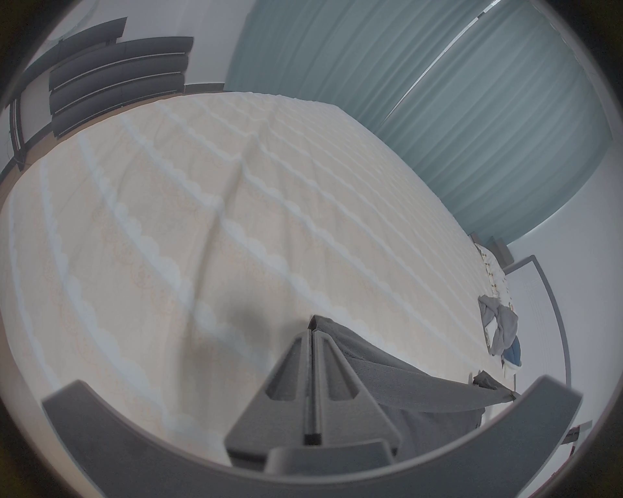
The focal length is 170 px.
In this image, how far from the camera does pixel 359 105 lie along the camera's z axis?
1007 mm

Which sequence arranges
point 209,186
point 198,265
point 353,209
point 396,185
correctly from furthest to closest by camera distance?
point 396,185 → point 353,209 → point 209,186 → point 198,265

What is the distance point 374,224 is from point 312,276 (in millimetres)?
179

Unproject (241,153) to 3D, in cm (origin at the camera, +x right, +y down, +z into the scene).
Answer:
(-10.1, -14.3, 21.7)

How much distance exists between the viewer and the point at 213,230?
0.474 feet

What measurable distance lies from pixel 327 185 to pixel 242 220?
0.564ft

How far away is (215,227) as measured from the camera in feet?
0.481

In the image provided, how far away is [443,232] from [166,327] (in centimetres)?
79.1

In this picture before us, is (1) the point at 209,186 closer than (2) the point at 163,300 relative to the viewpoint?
No

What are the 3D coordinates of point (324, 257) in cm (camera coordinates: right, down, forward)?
(1.7, 1.0, 19.8)

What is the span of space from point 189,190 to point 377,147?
32.27 inches

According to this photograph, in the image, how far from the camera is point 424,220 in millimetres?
482

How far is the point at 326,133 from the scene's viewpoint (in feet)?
1.442

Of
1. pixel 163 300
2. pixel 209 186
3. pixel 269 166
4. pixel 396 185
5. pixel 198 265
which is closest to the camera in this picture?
pixel 163 300

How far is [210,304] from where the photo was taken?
0.117 m

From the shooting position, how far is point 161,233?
0.389 feet

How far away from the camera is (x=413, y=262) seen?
30.3 cm

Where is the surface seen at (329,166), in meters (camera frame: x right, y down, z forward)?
(0.040, -0.170, 0.323)

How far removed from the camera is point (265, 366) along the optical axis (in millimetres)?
114

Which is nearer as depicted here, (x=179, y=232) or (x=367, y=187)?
(x=179, y=232)

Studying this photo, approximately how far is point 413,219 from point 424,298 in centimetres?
24.8

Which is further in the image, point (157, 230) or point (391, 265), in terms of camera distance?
point (391, 265)

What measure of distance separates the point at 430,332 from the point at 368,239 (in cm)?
19.6
